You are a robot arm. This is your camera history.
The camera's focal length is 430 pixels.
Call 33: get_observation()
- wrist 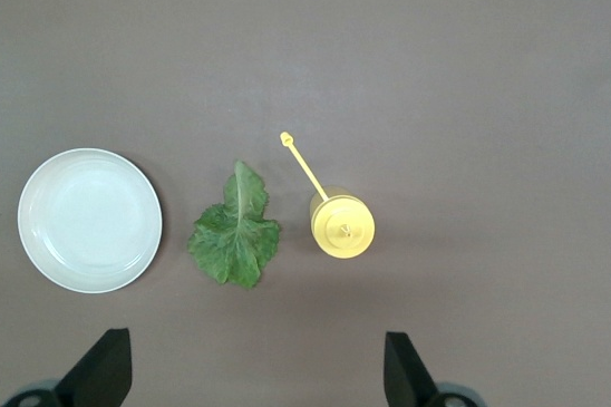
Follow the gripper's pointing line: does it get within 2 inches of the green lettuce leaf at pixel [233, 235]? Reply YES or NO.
NO.

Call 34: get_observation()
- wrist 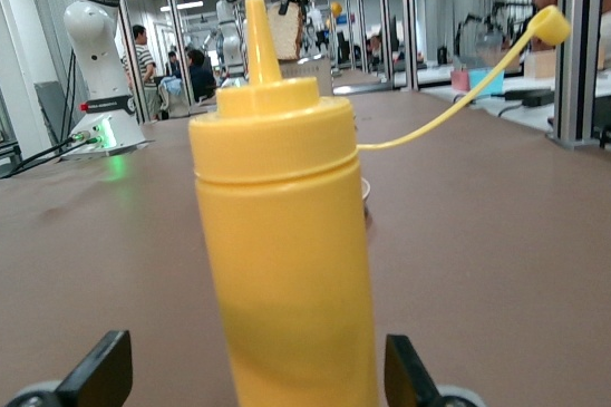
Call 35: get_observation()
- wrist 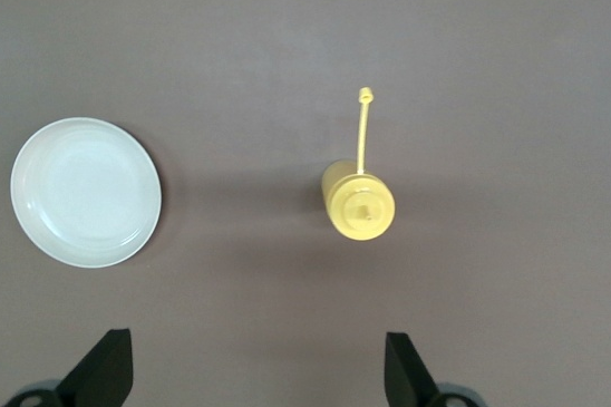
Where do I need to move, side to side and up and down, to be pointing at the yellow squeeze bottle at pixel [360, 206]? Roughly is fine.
That's 3 inches to the right and 0 inches up.

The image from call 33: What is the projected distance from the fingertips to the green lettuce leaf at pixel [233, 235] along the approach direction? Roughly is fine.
The green lettuce leaf at pixel [233, 235] is 16 inches ahead.

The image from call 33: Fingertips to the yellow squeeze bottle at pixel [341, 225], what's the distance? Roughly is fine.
About 11 inches from the yellow squeeze bottle at pixel [341, 225].

